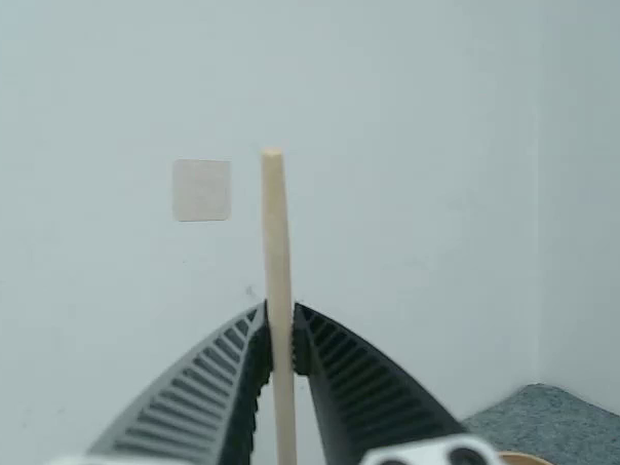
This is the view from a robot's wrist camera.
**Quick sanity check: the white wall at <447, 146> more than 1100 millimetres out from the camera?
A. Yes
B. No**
B

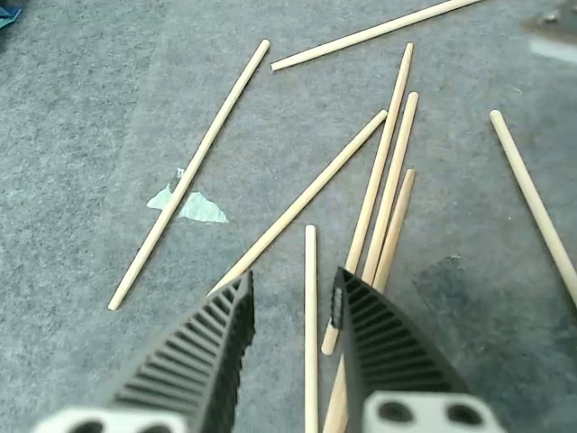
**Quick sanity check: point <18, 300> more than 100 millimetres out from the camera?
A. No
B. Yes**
B

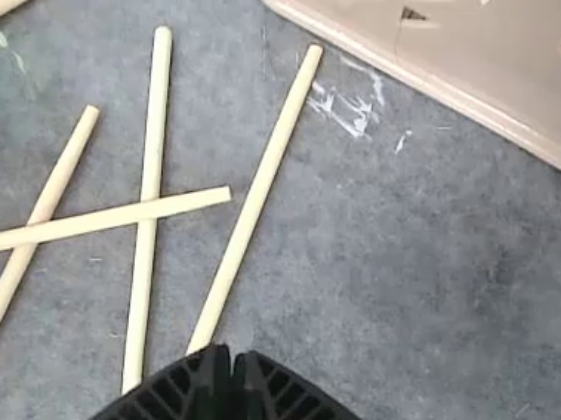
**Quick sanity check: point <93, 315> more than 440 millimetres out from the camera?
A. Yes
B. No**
B

